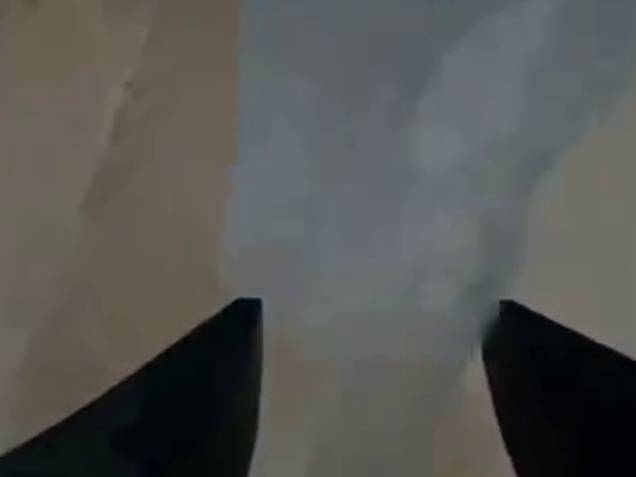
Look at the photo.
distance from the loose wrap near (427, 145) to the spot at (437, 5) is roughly 4.5 centimeters
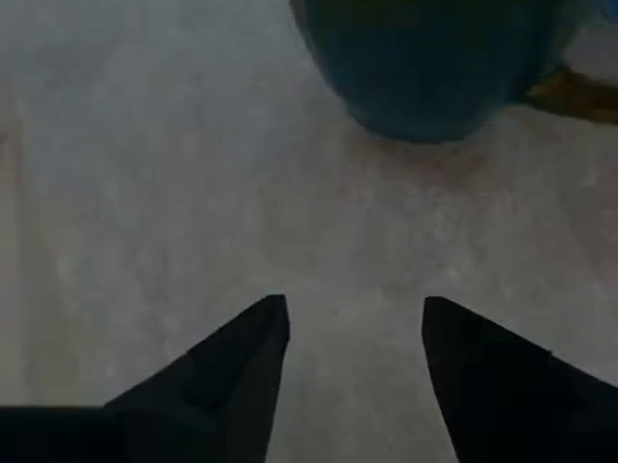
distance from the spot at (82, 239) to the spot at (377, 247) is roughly 11.8 centimeters
